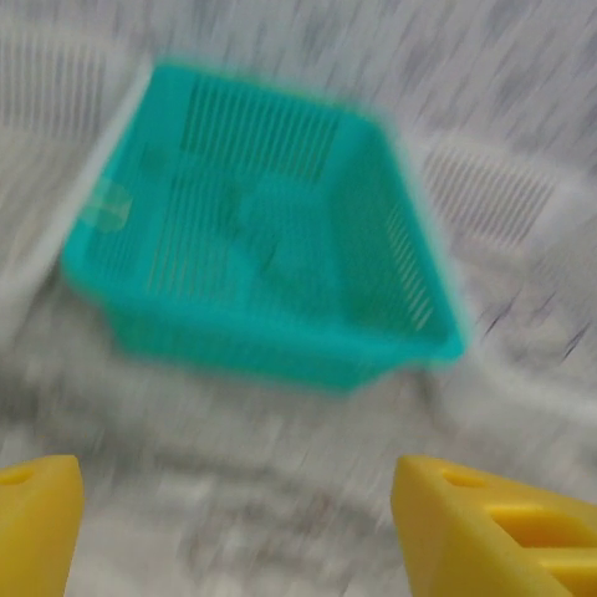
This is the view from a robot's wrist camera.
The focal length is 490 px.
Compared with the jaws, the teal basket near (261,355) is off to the right.
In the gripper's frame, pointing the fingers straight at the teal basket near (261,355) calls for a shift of 2 cm right and 10 cm down.
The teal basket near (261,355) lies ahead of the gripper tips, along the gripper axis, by 21 cm.
